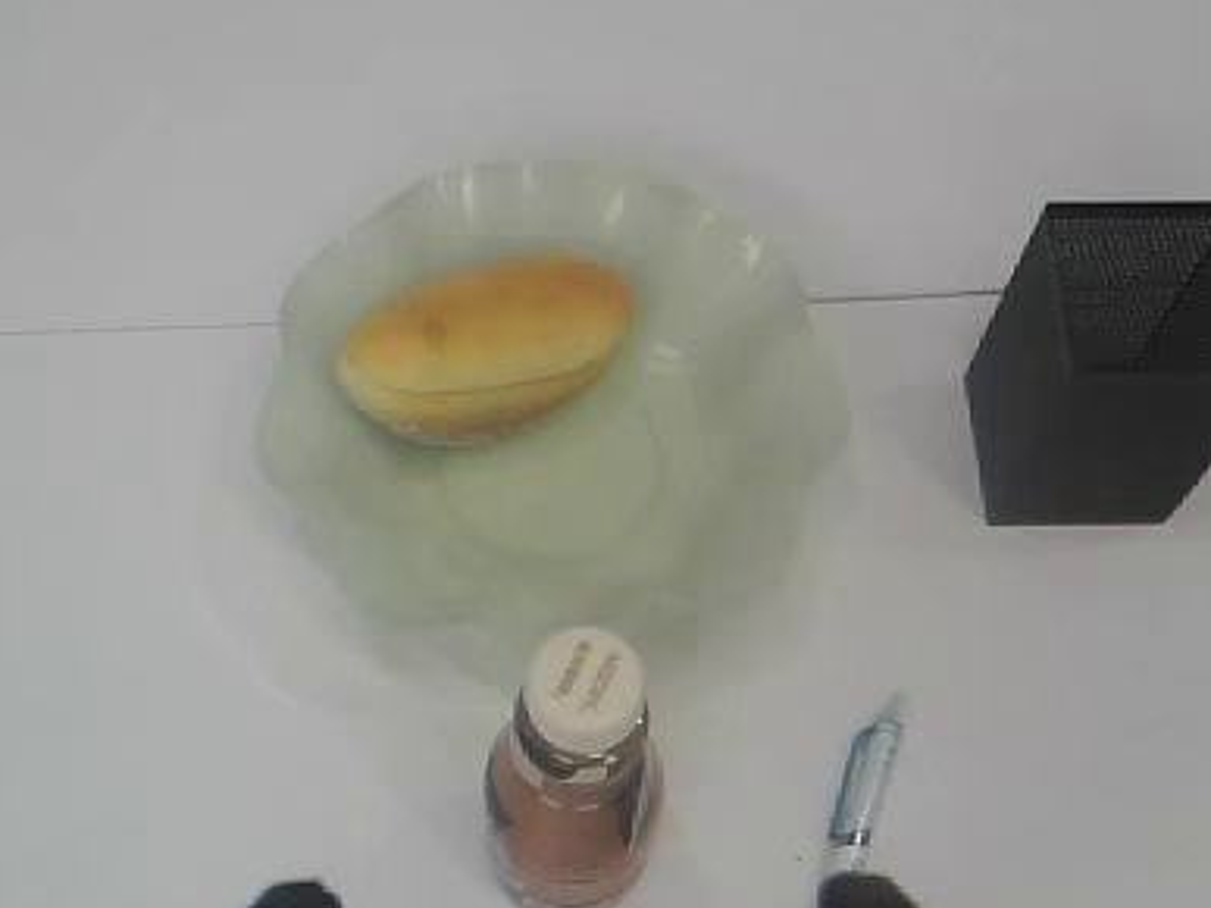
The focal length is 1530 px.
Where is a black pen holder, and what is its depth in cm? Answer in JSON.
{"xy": [1093, 377], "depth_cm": 51.2}
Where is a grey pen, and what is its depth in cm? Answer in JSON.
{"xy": [871, 759], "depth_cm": 55.7}
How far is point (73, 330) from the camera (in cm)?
64.1
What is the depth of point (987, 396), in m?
0.60
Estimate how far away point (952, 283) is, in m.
0.65
